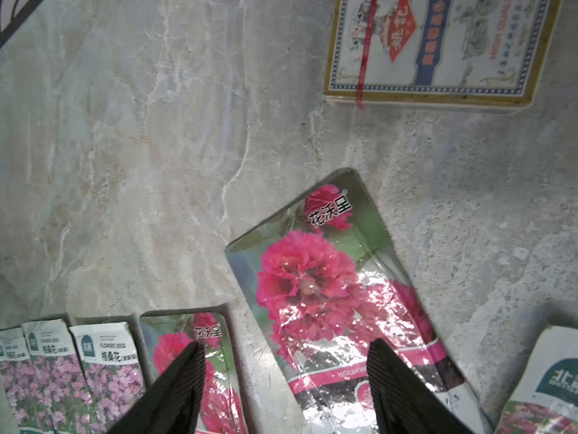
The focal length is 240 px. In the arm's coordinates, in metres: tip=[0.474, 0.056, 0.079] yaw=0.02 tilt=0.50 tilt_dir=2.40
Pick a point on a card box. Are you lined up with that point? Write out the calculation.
Card box: at (434, 48)
Spot straight below the gripper: (321, 281)
Error right in the picture ~ 0.054 m
Error up in the picture ~ 0.120 m
Picture right, in the arm's axes = (cos(yaw), sin(yaw)) = (cos(0.02), sin(0.02)) = (1.000, 0.020)
Picture up, in the arm's axes = (-sin(yaw), cos(yaw)) = (-0.020, 1.000)
Move = error right * picture right + error up * picture up = 0.054 * (1.000, 0.020) + 0.120 * (-0.020, 1.000) = (0.052, 0.121) m
Goal = tip + move = (0.474, 0.056) + (0.052, 0.121) = (0.526, 0.177) m
Length of the move = sqrt(0.052**2 + 0.121**2) = 0.132 m
Lined up (within 0.02 m)? 0.132 >= 0.02, so no
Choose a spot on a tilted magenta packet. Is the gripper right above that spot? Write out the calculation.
Tilted magenta packet: at (332, 301)
Spot straight below the gripper: (321, 281)
Error right in the picture ~ 0.008 m
Error up in the picture ~ -0.012 m
Picture right, in the arm's axes = (cos(yaw), sin(yaw)) = (cos(0.02), sin(0.02)) = (1.000, 0.020)
Picture up, in the arm's axes = (-sin(yaw), cos(yaw)) = (-0.020, 1.000)
Move = error right * picture right + error up * picture up = 0.008 * (1.000, 0.020) + (-0.012) * (-0.020, 1.000) = (0.008, -0.012) m
Goal = tip + move = (0.474, 0.056) + (0.008, -0.012) = (0.482, 0.044) m
Length of the move = sqrt(0.008**2 + (-0.012)**2) = 0.014 m
Lined up (within 0.02 m)? 0.014 < 0.02, so yes
